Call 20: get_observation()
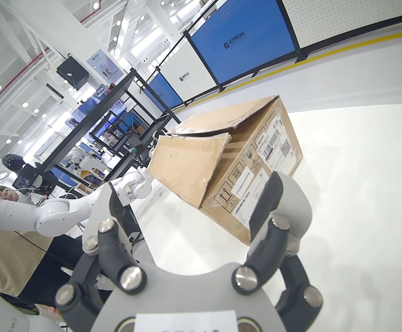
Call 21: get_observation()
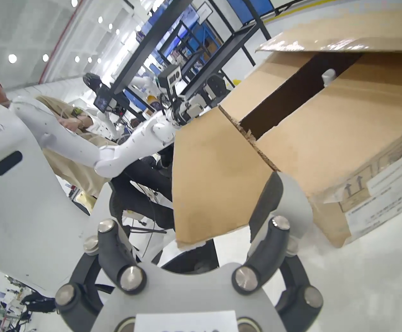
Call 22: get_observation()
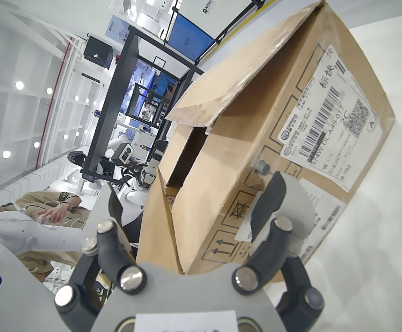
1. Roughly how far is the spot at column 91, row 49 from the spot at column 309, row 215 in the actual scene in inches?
190.6 inches.
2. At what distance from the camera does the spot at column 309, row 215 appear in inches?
3.0 inches.
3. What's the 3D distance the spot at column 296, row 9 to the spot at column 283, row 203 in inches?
89.4 inches.
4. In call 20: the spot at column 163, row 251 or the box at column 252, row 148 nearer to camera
The box at column 252, row 148.
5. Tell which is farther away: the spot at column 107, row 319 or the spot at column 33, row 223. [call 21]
The spot at column 33, row 223.
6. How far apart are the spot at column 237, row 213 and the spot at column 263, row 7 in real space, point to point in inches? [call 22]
122.6 inches.
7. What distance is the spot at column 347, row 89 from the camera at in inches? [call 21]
6.3 inches.
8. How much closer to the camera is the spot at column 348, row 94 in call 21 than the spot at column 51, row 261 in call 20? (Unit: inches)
19.3 inches.
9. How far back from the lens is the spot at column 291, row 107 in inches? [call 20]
59.7 inches.
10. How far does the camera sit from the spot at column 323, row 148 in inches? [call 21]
5.6 inches.
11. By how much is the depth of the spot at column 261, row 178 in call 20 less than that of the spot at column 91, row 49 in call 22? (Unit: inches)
116.2 inches.
